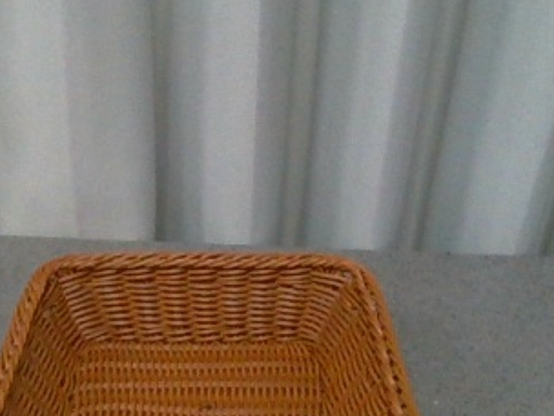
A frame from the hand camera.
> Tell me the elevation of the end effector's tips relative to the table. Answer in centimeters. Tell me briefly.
The tool tip's height over the table is 27.9 cm.
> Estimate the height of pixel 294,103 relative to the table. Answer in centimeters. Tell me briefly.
Pixel 294,103 is 13.2 cm above the table.
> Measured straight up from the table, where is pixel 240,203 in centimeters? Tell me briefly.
Pixel 240,203 is 4.2 cm above the table.
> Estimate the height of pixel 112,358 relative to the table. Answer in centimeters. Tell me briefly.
Relative to the table, the height of pixel 112,358 is 1.5 cm.
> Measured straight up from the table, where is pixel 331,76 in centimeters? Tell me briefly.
Relative to the table, the height of pixel 331,76 is 15.9 cm.
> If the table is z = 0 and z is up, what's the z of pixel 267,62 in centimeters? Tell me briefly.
Measured up from the table, pixel 267,62 is at 17.6 cm.
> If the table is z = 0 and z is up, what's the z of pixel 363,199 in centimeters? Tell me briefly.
Relative to the table, the height of pixel 363,199 is 4.8 cm.
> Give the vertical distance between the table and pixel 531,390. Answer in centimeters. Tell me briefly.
Pixel 531,390 is 0.0 cm above the table.
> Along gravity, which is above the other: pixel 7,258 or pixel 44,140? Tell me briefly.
The one that's higher is pixel 44,140.
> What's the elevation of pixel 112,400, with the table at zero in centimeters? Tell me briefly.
Pixel 112,400 is 1.5 cm above the table.
